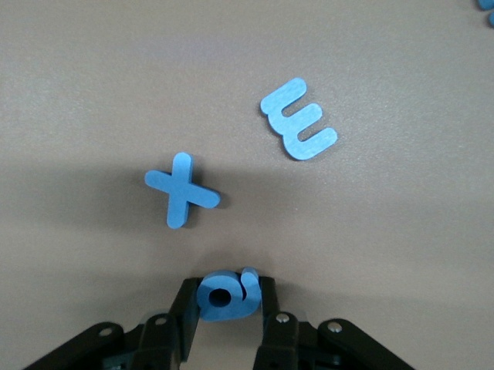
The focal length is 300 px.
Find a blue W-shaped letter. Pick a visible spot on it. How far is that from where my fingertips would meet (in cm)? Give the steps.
Where the fingertips would meet: at (228, 294), depth: about 16.4 cm
Blue W-shaped letter: at (290, 126), depth: about 14.2 cm
Ahead = object depth - fingertip depth = 14.2 - 16.4 = -2.2 cm
Right of the fingertips: about 3.1 cm
Down from the fingertips: about -8.8 cm
Distance = sqrt(ahead^2 + right^2 + down^2) = sqrt((-2.2)^2 + 3.1^2 + (-8.8)^2) = 9.6 cm
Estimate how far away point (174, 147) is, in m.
0.15
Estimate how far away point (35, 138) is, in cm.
15.1
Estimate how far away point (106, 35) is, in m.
0.15
